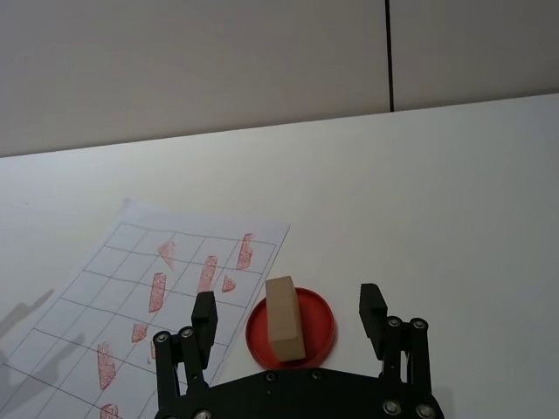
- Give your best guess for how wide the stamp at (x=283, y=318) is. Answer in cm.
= 2.0
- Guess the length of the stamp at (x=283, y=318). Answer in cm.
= 5.3
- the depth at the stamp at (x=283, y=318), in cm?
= 21.2
